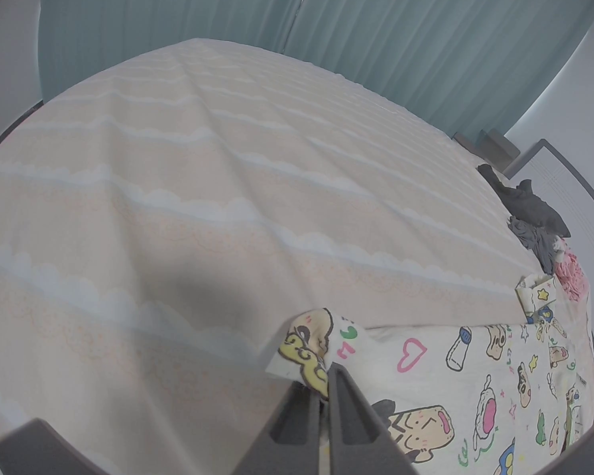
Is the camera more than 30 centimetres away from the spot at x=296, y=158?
Nope
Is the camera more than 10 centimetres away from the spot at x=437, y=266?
Yep
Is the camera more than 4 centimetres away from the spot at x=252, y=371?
Yep
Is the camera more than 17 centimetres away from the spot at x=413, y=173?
Yep
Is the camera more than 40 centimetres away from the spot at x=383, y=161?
Nope
